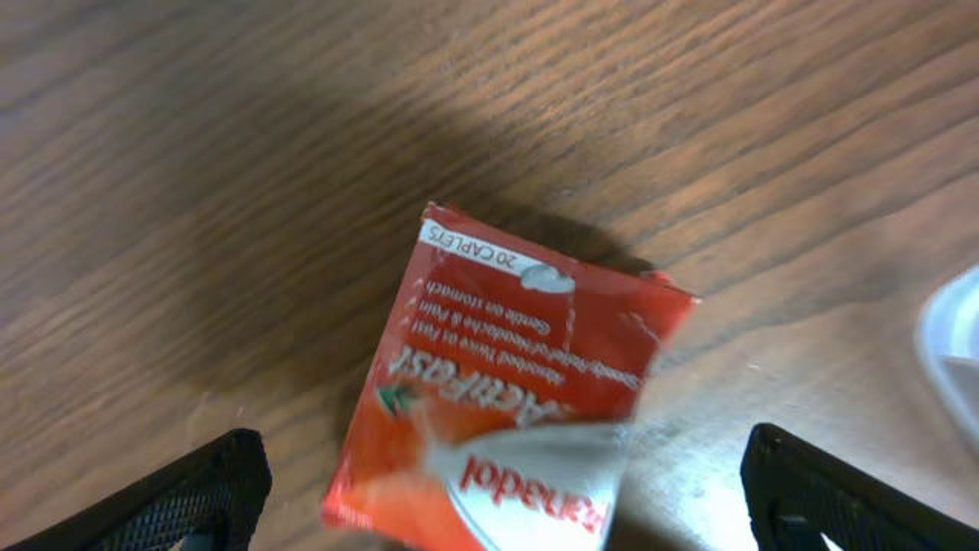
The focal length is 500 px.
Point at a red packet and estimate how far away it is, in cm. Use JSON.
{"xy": [528, 331], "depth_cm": 11.7}
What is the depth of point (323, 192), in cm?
15.7
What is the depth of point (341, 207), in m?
0.157
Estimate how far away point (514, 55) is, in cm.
15.6
